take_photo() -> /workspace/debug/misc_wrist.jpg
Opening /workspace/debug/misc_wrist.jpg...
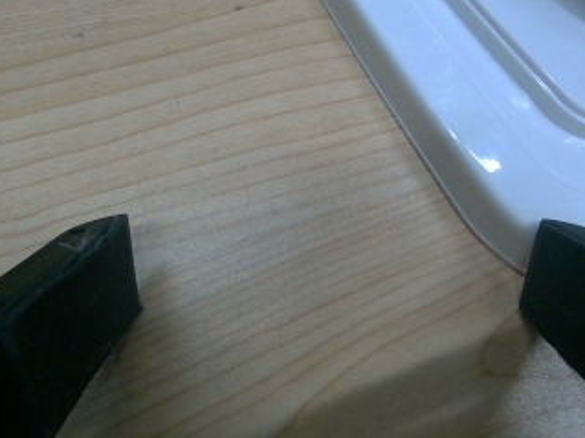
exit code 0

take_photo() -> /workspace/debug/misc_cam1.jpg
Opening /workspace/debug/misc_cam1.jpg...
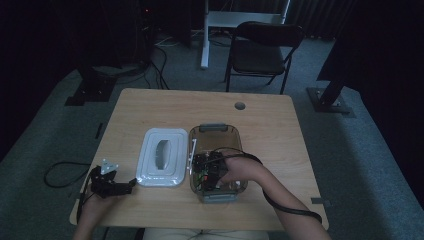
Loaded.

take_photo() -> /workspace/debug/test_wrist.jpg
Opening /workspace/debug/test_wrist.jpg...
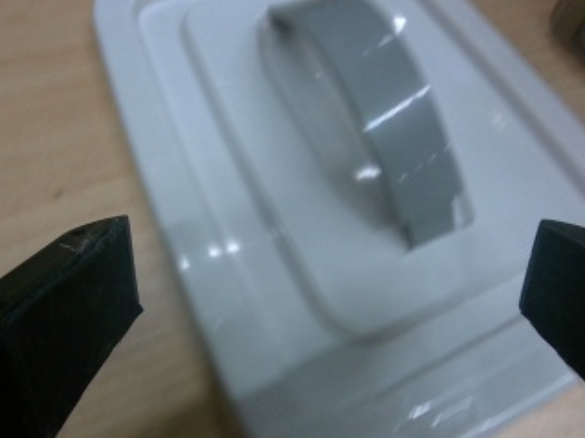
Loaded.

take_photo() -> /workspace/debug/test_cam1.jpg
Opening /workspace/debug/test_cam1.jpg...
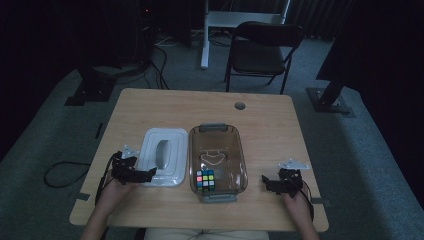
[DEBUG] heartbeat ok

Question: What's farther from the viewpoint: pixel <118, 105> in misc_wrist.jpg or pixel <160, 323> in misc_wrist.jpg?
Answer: pixel <118, 105> in misc_wrist.jpg

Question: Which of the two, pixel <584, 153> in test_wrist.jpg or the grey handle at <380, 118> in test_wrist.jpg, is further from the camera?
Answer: pixel <584, 153> in test_wrist.jpg

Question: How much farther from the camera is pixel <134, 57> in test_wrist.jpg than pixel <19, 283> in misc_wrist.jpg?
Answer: 0.115 m

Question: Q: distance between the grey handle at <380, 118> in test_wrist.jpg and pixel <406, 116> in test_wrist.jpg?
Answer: approx. 0.008 m

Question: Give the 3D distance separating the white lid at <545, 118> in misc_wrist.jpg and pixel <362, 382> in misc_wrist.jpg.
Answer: approx. 0.086 m

